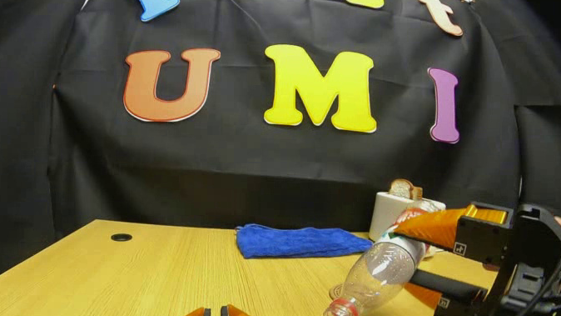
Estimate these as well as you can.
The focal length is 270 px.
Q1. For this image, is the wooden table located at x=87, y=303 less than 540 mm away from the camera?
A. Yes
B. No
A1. A. Yes

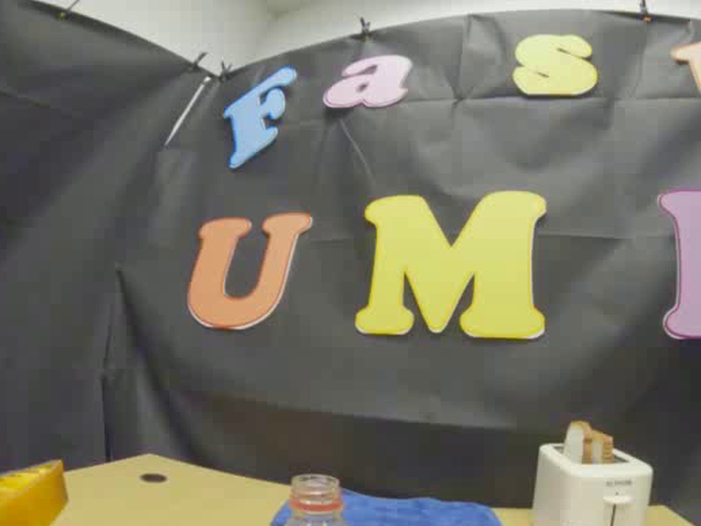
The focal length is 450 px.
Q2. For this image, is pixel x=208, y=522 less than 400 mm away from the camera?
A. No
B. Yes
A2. A. No

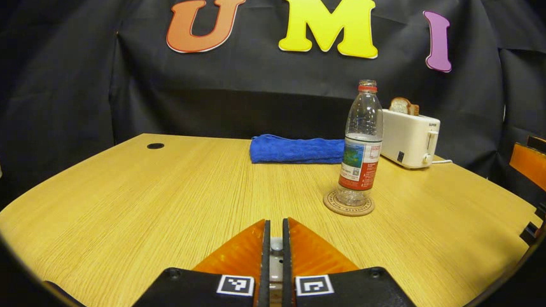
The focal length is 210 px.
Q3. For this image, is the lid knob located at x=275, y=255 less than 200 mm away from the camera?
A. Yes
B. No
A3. A. Yes

